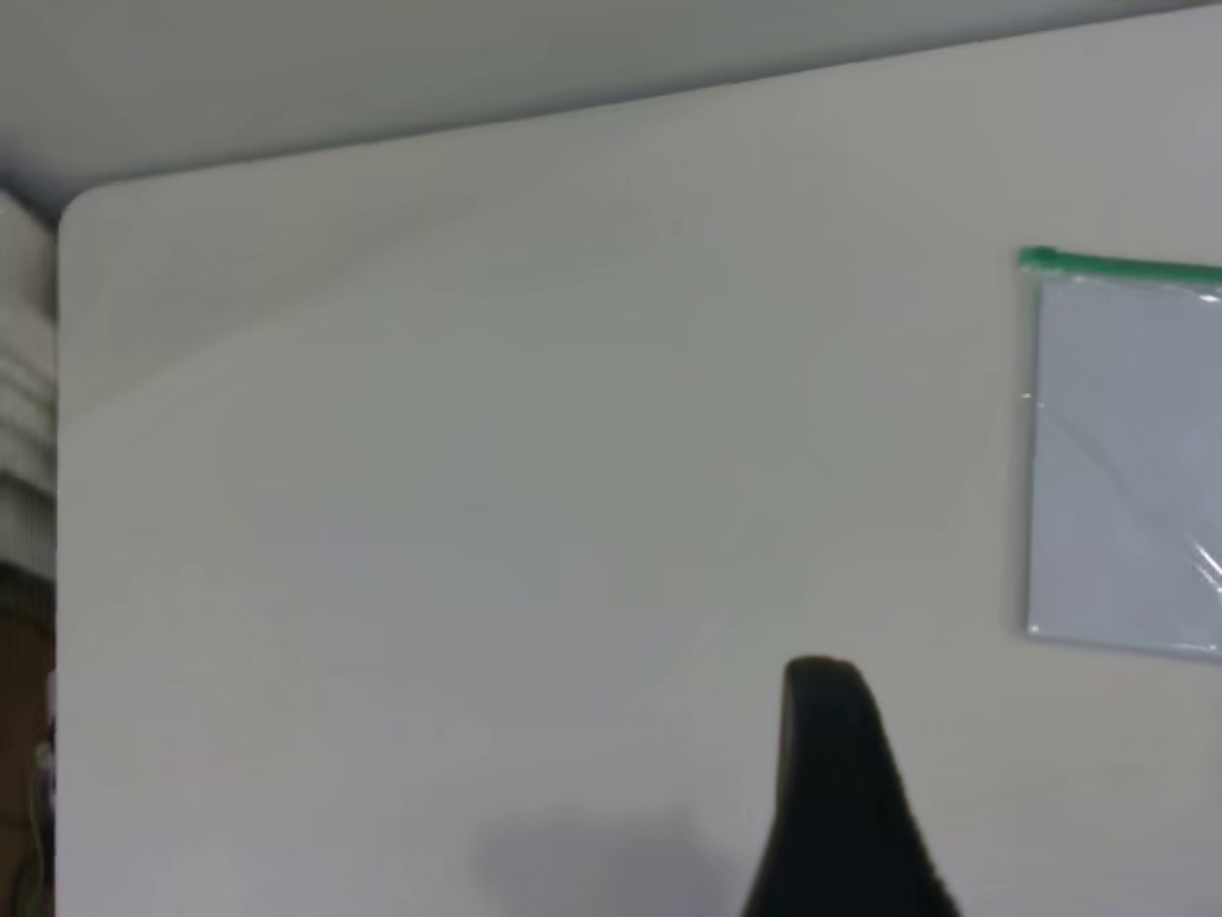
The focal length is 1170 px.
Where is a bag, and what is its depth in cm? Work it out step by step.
Pixel: (1137, 459)
Edge pixels: (1121, 262), (1121, 646)
Apparent span = 646 − 262 = 384 px
Actual span ≈ 22.4 cm
Distance = focal length × actual span ÷ apparent span = 1170 × 22.4 ÷ 384 = 68.2 cm
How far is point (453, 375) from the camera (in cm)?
70.4
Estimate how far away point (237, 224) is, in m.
0.740
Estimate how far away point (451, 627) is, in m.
0.661
